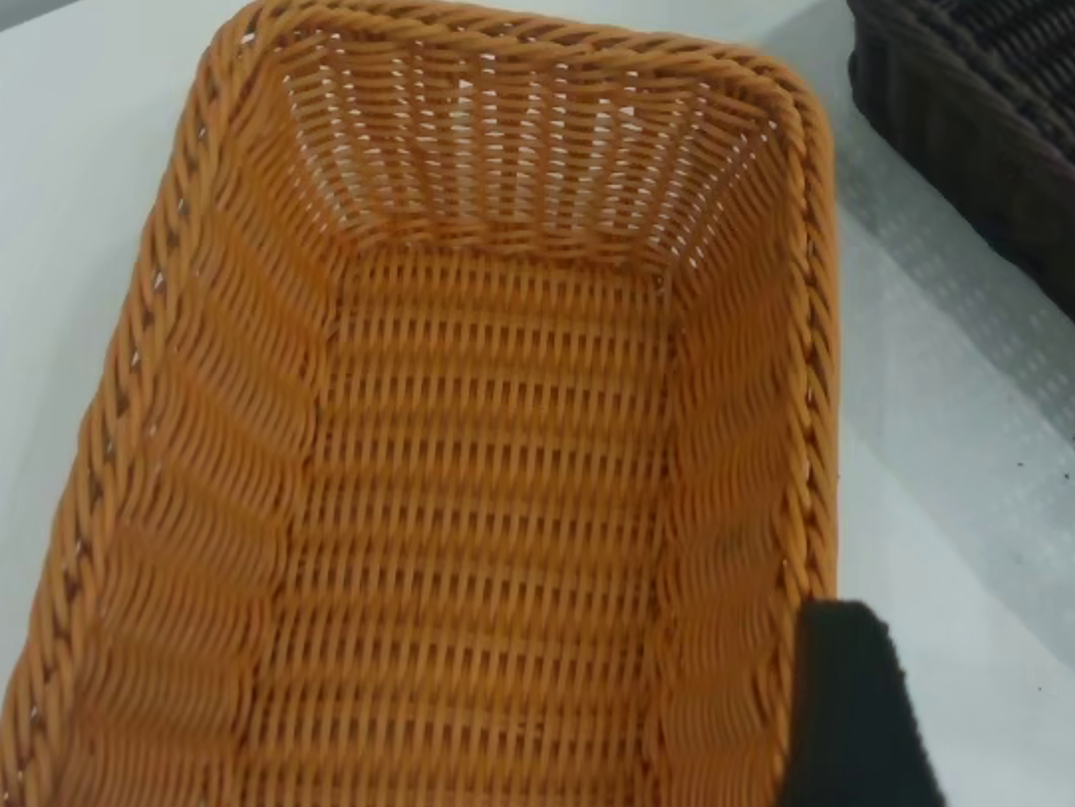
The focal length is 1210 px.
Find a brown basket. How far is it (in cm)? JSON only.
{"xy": [446, 519], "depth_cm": 40.8}
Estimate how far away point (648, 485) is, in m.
0.42
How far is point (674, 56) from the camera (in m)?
0.40
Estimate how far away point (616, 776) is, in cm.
37.8
